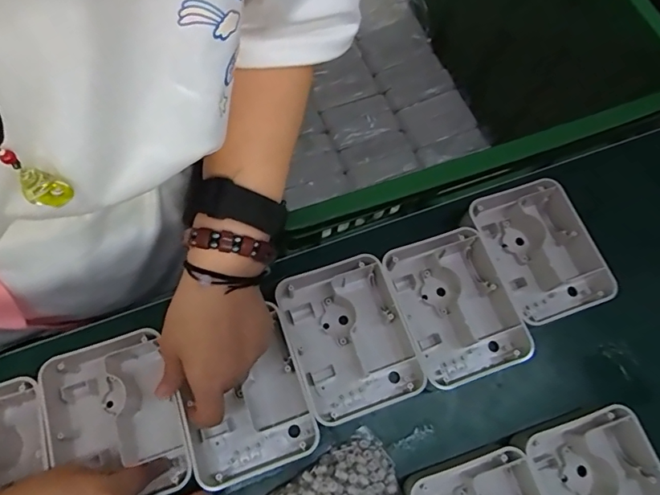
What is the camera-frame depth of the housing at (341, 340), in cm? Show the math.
Opposite edges: (320, 268), (375, 410)
Physical span across the line of sight: about 13.5 cm
Span in pixels = sqrt((375 - 320)^2 + (410 - 268)^2) = 152 px
Focal length: about 460 px
Distance = focal length * physical span / span in pixels = 460 * 13.5 / 152 = 40.9 cm
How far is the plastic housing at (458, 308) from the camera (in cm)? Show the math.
Opposite edges: (427, 239), (484, 376)
Physical span across the line of sight: about 13.7 cm
Span in pixels = sqrt((484 - 427)^2 + (376 - 239)^2) = 148 px
Distance = focal length * physical span / span in pixels = 460 * 13.7 / 148 = 42.6 cm
